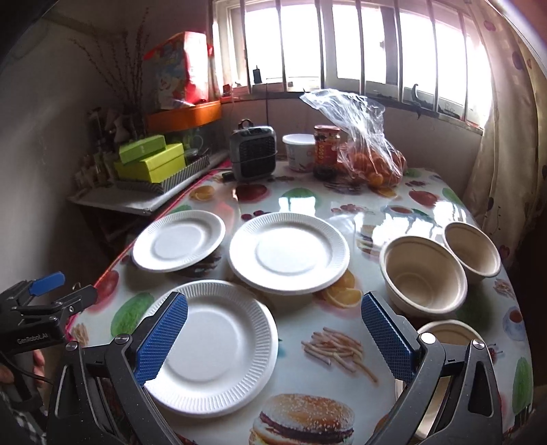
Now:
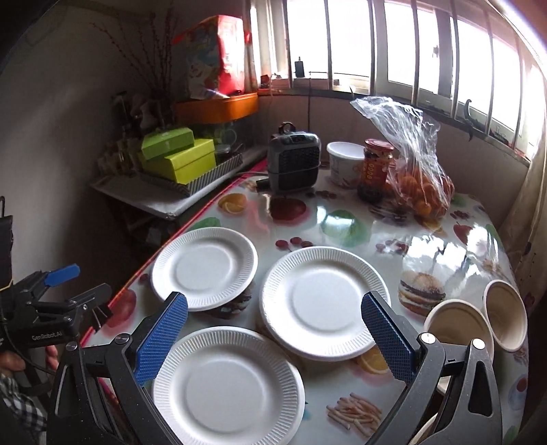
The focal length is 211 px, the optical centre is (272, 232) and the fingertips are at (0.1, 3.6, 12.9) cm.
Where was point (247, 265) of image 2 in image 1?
[215, 233]
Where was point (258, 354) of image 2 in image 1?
[231, 300]
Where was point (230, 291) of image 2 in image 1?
[202, 252]
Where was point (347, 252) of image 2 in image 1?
[305, 215]
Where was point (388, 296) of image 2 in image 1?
[346, 245]
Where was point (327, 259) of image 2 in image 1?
[287, 221]
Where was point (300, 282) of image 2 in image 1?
[264, 240]
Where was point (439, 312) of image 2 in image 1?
[393, 246]
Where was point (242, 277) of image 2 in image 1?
[211, 242]
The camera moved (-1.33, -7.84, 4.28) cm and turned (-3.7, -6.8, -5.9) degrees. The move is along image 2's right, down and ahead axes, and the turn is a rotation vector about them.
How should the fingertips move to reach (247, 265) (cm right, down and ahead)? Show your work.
Match in image 1: (215, 233)
Lens distortion: small
Corrected for the turn = (215, 233) rotated by (3.7, 6.8, 5.9) degrees = (242, 215)
Shift in y = 215 - 265 = -50 px
Pixels from centre = 215 - 232 = -17 px
Depth = (focal length * move down - pixels from centre * move ahead) / shift = (211 * (-7.84) - (-17) * 4.28) / (-50) = (-1654.24 - (-72.76)) / (-50) = -1581.48 / (-50) = 31.6 cm
Right of the camera ≈ -3.9 cm
Down from the camera ≈ 4.9 cm
Offset = (right, down, depth) - fingertips = (-3.9, 4.9, 31.6) - (0.1, 3.6, 12.9) = (-4.0, 1.3, 18.7) cm
Is that point where the fingertips would close? no
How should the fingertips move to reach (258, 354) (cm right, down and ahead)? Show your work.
Match in image 1: (231, 300)
Lens distortion: too large to triangulate
Estimated depth ≈ 21.4 cm
Right of the camera ≈ -1.6 cm
Down from the camera ≈ 13.9 cm
Offset = (right, down, depth) - fingertips = (-1.6, 13.9, 21.4) - (0.1, 3.6, 12.9) = (-1.7, 10.3, 8.5) cm
Is that point where the fingertips would close? no
